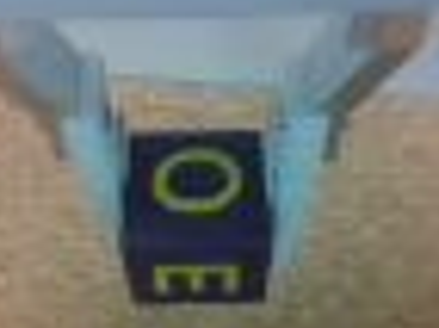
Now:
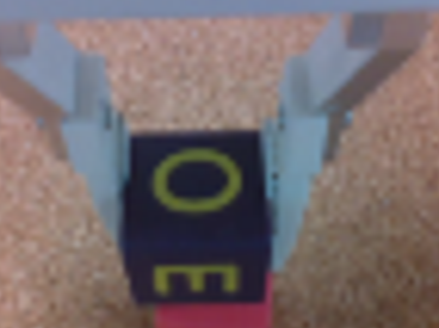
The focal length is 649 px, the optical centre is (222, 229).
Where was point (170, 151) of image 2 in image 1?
moved
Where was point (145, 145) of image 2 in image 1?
moved
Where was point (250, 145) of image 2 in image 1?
moved
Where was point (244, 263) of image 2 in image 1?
moved
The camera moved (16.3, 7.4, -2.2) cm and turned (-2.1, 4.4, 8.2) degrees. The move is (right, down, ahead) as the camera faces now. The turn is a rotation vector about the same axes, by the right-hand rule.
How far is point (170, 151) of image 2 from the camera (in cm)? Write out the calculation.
Match in image 1: it moved, so can't triangulate
Depth ≈ 17.5 cm
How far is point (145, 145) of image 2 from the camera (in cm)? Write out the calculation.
Match in image 1: it moved, so can't triangulate
Depth ≈ 17.6 cm
